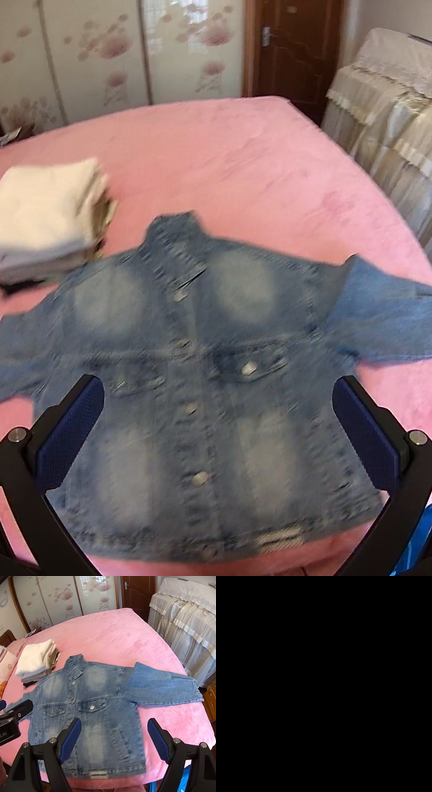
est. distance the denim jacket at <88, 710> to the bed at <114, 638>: 0.530 m
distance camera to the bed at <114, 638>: 0.694 m
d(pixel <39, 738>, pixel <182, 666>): 0.828 m
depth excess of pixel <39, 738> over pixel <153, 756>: 0.083 m
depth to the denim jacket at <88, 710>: 0.410 m
